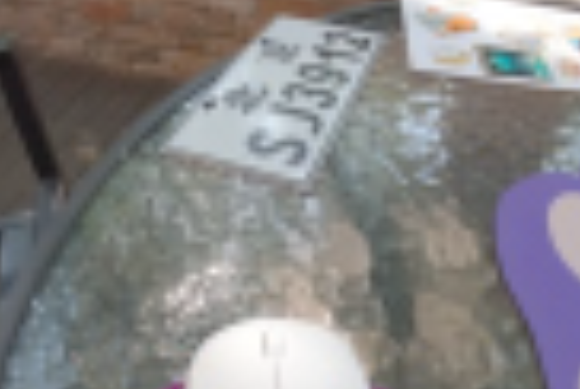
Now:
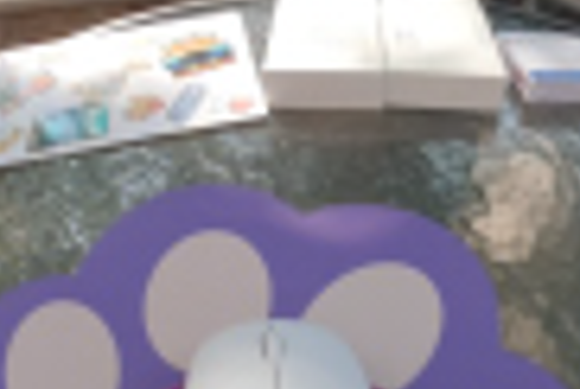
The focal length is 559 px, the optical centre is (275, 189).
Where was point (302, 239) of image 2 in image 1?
out of view
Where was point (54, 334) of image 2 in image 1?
out of view
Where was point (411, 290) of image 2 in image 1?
out of view
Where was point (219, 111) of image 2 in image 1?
out of view
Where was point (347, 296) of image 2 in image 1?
out of view
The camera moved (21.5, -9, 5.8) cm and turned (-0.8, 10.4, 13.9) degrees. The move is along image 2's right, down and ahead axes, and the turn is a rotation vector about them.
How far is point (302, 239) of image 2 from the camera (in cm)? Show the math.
Same point in image 1: out of view, so can't triangulate
Estimated depth ≈ 27.1 cm
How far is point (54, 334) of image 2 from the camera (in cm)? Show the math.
Same point in image 1: out of view, so can't triangulate
Estimated depth ≈ 23.7 cm
